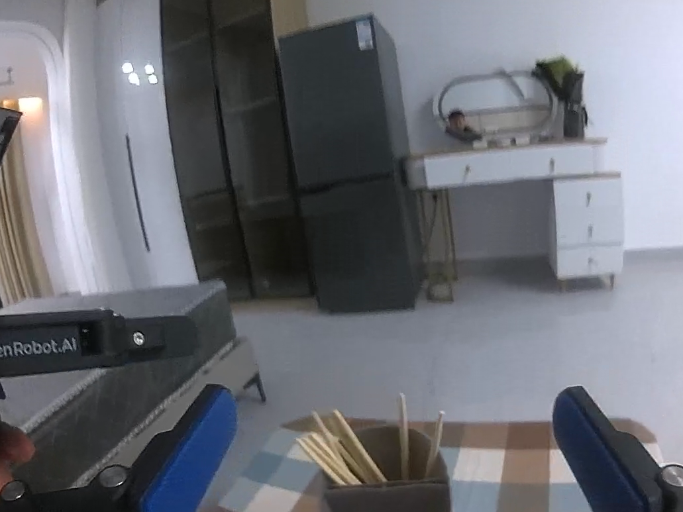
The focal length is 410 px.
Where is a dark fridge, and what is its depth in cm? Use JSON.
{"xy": [344, 105], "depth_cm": 169.7}
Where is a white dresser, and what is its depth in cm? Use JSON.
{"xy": [586, 218], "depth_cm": 171.2}
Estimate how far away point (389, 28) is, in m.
2.031
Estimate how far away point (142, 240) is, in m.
2.296
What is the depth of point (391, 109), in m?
1.778
